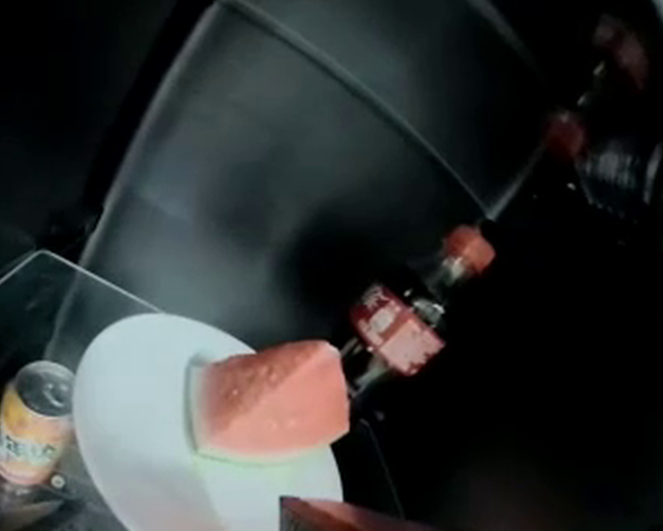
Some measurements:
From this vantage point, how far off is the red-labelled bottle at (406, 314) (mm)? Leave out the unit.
217
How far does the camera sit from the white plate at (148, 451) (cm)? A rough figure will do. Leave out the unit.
10
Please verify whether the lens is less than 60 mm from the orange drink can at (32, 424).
nope
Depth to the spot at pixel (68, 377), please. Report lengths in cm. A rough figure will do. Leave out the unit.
19
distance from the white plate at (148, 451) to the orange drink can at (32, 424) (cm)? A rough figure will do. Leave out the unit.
14
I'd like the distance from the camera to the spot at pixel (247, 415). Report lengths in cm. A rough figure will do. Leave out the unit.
13
